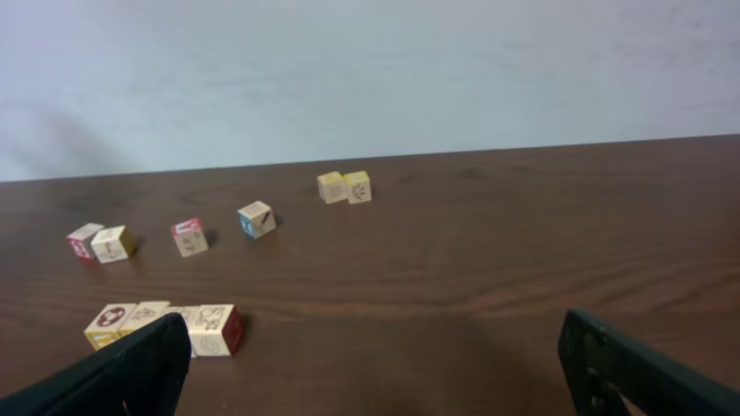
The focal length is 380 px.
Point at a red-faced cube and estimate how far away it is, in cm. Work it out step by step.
Position in the image: (81, 237)
Edges: (78, 256), (87, 223)
Span in the image = sqrt((87 - 78)**2 + (256 - 223)**2) = 34 px
Actual span ~ 4.0 cm
Distance = focal length * actual span / span in the image = 380 * 4.0 / 34 = 44.7 cm
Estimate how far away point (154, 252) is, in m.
0.442
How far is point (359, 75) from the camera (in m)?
0.547
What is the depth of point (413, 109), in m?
0.566
